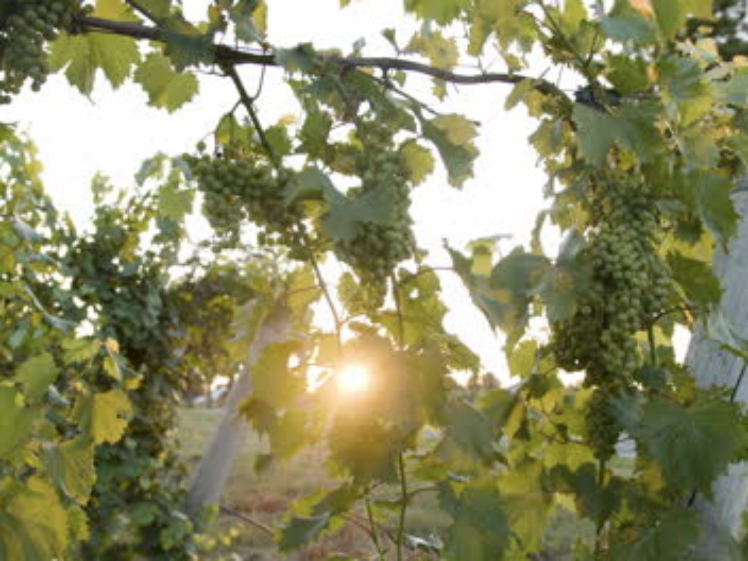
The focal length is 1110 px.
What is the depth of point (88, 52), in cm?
120.1
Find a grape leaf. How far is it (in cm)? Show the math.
Pixel: (689, 438)
Edges: (625, 428), (742, 447)
Size in pixels = sqrt((742 - 625)**2 + (447 - 428)**2) = 119 px
True size ~ 11.6 cm
Depth = focal length * true size / size in pixels = 1110 * 11.6 / 119 = 108.2 cm
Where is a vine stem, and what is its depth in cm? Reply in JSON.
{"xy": [268, 58], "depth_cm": 102.0}
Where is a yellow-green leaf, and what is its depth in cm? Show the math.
Pixel: (164, 83)
Edges: (139, 66), (192, 98)
Size in pixels = sqrt((192 - 139)**2 + (98 - 66)**2) = 62 px
True size ~ 6.7 cm
Depth = focal length * true size / size in pixels = 1110 * 6.7 / 62 = 120.0 cm
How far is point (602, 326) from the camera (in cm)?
109.7
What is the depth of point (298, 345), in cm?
112.6
